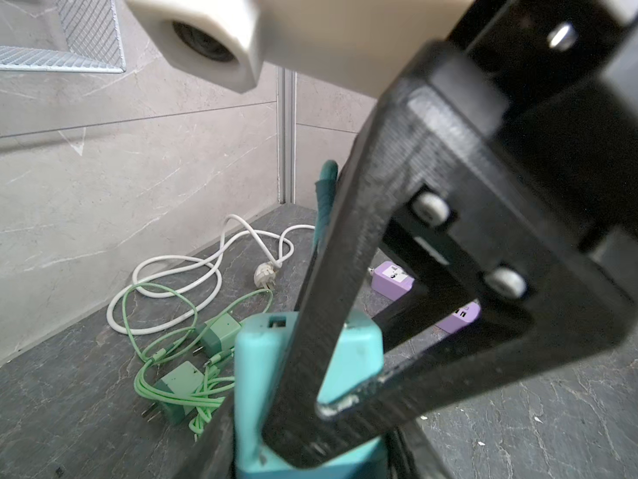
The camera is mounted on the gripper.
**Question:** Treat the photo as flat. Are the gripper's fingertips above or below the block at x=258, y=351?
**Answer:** below

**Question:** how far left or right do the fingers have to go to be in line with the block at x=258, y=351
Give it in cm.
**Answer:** left 1.4 centimeters

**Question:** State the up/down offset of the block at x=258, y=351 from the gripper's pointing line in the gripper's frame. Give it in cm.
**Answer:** up 3.1 centimeters

